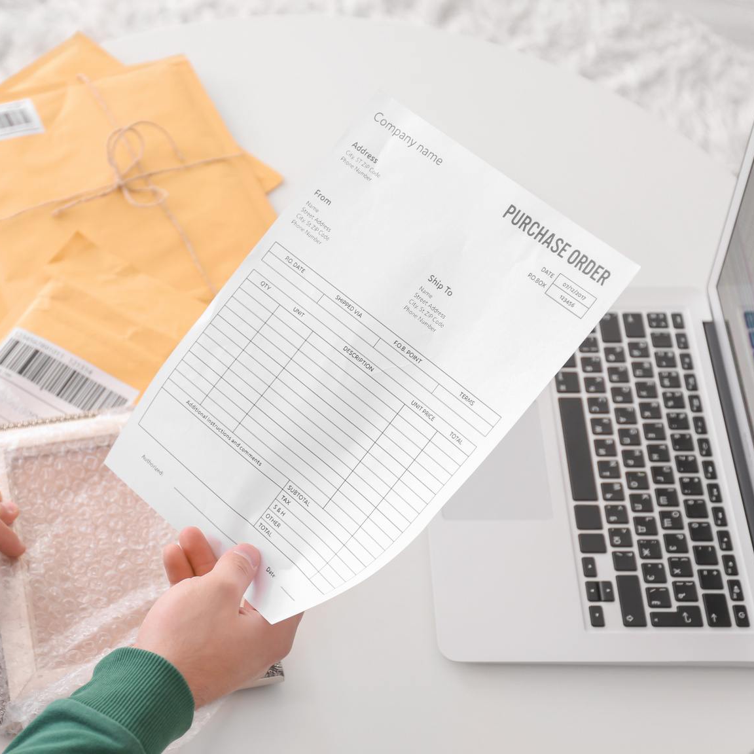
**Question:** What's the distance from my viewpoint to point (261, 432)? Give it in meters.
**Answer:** About 0.640 meters.

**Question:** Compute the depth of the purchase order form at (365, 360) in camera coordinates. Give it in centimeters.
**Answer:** About 62.6 centimeters.

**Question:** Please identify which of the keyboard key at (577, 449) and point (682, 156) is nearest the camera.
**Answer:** The keyboard key at (577, 449).

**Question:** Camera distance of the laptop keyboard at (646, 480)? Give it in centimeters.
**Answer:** About 81.4 centimeters.

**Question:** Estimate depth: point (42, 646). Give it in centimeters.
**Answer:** About 73.5 centimeters.

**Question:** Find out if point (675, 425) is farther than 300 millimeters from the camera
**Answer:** Yes.

